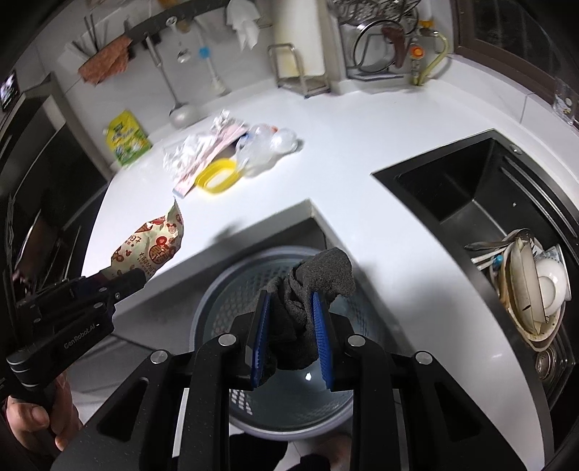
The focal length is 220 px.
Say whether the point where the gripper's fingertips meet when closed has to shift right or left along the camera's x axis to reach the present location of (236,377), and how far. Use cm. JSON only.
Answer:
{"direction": "left", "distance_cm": 1.9}

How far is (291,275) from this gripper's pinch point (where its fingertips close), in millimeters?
22

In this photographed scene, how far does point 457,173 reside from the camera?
33.0 cm

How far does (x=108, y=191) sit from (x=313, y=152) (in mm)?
637

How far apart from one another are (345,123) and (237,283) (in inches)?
14.05

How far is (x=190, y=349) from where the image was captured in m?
0.27

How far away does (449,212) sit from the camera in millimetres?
422

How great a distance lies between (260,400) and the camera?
0.30 m

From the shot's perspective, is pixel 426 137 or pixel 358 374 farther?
pixel 426 137

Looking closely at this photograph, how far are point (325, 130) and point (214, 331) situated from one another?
0.40 m

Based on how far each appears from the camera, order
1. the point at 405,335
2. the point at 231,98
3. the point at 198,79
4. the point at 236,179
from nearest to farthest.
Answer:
the point at 405,335 < the point at 236,179 < the point at 198,79 < the point at 231,98

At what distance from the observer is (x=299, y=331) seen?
12.3 cm

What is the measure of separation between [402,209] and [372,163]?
97mm

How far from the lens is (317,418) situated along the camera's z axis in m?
0.21

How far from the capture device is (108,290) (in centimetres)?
11.8

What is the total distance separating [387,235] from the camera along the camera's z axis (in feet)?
0.74

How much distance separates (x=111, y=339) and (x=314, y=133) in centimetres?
63.3

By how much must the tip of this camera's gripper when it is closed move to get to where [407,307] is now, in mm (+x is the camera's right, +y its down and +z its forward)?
(106, 19, 51)

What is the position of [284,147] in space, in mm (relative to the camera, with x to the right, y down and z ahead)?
(-11, -160, 333)

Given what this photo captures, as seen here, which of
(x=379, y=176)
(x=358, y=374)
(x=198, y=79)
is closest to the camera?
(x=358, y=374)

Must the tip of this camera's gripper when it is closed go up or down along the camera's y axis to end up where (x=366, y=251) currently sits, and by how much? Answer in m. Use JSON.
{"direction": "up", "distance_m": 0.032}

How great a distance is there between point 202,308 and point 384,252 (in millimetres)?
258

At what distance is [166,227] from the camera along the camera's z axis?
19.1 cm

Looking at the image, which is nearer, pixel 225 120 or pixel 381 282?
pixel 381 282

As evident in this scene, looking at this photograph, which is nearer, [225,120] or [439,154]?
[439,154]

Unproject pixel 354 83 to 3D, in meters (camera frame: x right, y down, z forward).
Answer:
(0.172, -0.443, 0.462)

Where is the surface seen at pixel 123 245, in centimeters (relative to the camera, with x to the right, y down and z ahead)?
(-15.7, -0.2, 16.6)
